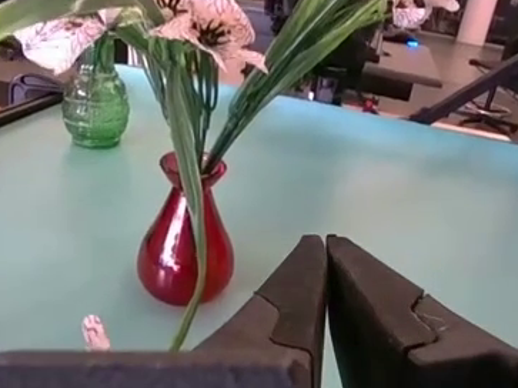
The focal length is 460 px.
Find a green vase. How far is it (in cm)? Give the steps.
Pixel: (96, 100)
Endpoints: (64, 91), (124, 91)
Span in the image = 124 - 64 = 60 px
Actual span ~ 6.5 cm
Depth = focal length * actual span / span in the image = 460 * 6.5 / 60 = 49.8 cm
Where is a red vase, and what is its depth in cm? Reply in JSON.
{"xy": [169, 264], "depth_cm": 31.6}
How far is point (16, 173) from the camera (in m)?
0.458
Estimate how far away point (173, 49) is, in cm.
22.5
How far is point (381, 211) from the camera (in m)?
0.502
